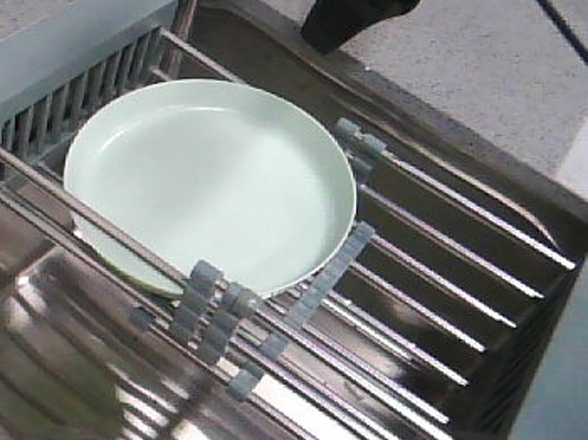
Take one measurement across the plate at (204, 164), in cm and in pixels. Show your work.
Real size ≈ 18.0 cm
Edge pixels: (113, 100), (333, 254)
Apparent size = √((333 − 113)² + (254 − 100)²) = 269 px
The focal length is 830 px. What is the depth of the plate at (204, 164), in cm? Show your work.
Depth = focal length × real size / apparent size = 830 × 18.0 / 269 = 55.5 cm
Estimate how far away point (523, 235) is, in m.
0.525
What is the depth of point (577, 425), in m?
0.419
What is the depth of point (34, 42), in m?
0.503
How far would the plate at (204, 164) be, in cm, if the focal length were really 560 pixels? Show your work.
Depth = focal length × real size / apparent size = 560 × 18.0 / 269 = 37.5 cm
